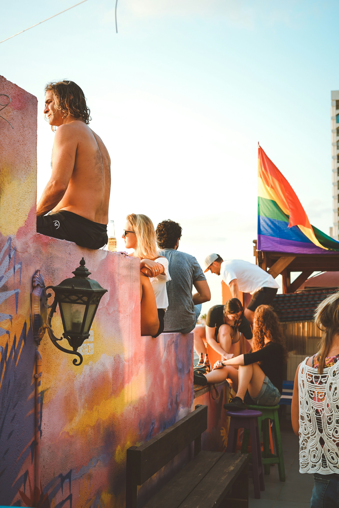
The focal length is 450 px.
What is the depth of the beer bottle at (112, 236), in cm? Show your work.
Edge pixels: (111, 220), (112, 251)
Physical size ≈ 21.8 cm
Size in pixels = √((112 - 111)² + (251 - 220)²) = 31 px
Distance from the camera = focal length × physical size / size in pixels = 450 × 21.8 / 31 = 316.5 cm
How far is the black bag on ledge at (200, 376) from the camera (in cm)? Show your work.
Edge pixels: (200, 365), (200, 385)
Physical size ≈ 21.9 cm
Size in pixels = 385 - 365 = 20 px
Distance from the camera = focal length × physical size / size in pixels = 450 × 21.9 / 20 = 492.8 cm
